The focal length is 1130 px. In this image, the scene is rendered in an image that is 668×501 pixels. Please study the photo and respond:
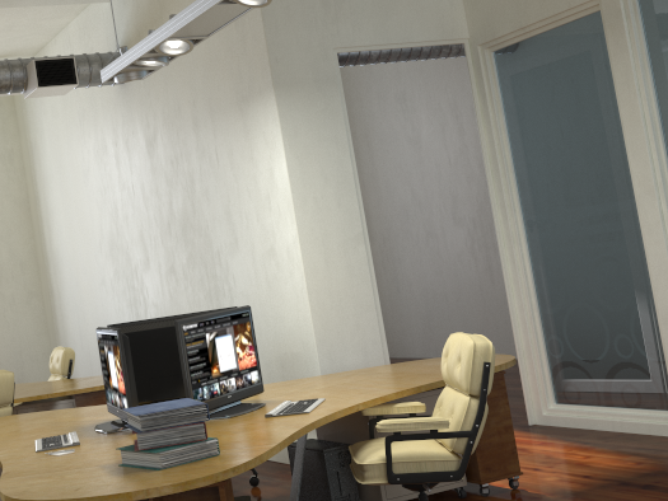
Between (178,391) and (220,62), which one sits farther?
(220,62)

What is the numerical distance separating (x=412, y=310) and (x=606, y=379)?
7.05 meters

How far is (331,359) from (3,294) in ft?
23.0

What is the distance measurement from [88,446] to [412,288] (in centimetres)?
1010

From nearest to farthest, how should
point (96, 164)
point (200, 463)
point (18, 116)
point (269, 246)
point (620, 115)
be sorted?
point (200, 463) < point (620, 115) < point (269, 246) < point (96, 164) < point (18, 116)

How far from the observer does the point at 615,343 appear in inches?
329

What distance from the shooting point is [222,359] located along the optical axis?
20.3ft

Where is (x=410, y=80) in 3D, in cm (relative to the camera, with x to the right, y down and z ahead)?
(95, -219, 1479)

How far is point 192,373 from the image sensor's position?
5888 millimetres

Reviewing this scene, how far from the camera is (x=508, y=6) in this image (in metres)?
8.64

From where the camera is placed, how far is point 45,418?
7150 millimetres

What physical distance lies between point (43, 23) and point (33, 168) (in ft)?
8.52

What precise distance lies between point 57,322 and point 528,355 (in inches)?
264

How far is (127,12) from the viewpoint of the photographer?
10377 millimetres

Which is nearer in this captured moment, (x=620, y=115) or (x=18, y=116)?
(x=620, y=115)

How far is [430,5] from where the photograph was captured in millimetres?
8919

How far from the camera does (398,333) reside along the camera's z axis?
1584 cm

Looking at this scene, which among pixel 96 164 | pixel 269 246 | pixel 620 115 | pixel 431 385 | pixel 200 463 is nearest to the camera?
pixel 200 463

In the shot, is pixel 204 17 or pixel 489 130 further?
pixel 489 130

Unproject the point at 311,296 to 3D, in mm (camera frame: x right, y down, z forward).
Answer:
(-175, 331, 8171)

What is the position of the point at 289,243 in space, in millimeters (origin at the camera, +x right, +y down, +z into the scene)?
(-332, -51, 8282)

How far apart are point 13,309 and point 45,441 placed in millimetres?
8414

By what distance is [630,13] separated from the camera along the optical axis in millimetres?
7715
